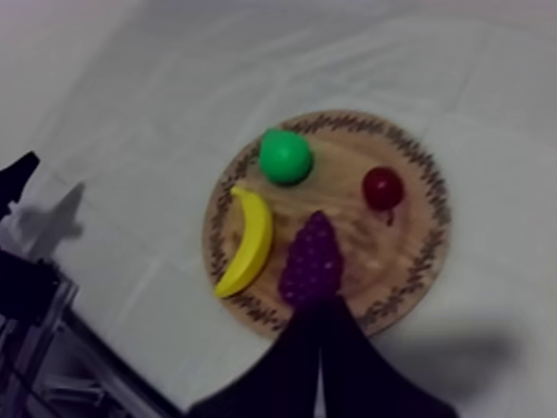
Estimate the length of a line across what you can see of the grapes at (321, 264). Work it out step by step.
True size: about 5.9 cm
Edge pixels: (288, 255), (341, 270)
Size in pixels = sqrt((341 - 288)^2 + (270 - 255)^2) = 55 px
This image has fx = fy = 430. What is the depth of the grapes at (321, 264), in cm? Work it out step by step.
Depth = focal length * true size / size in pixels = 430 * 5.9 / 55 = 46.1 cm
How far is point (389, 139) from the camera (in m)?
0.533
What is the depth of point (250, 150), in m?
0.576
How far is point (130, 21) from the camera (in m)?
0.820
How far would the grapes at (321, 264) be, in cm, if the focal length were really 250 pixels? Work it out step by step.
Depth = focal length * true size / size in pixels = 250 * 5.9 / 55 = 26.8 cm
